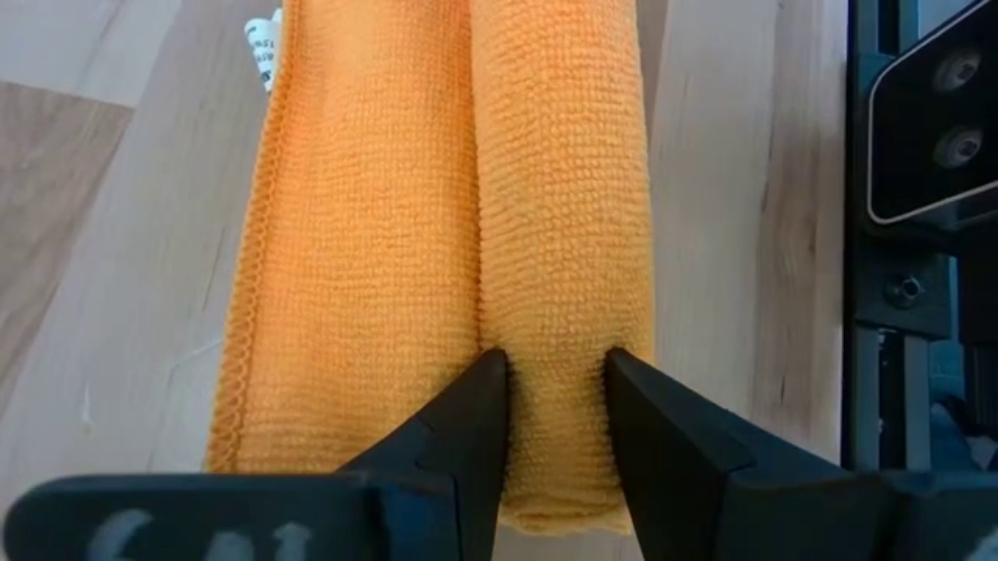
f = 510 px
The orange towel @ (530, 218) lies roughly 0.03 m from the fingertips.
